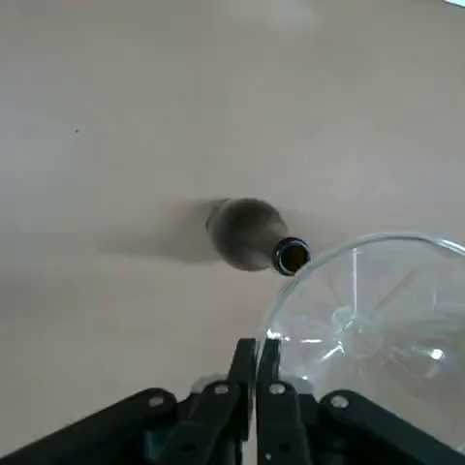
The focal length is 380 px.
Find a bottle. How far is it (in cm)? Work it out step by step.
Pixel: (247, 232)
Edges: (229, 262), (280, 216)
Size in the image = sqrt((280 - 229)**2 + (262 - 216)**2) = 69 px
Actual size ~ 7.7 cm
Distance from the camera = focal length * actual size / size in the image = 380 * 7.7 / 69 = 42.4 cm
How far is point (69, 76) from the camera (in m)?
0.48
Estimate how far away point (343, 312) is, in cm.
17.3
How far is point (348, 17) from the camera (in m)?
0.57
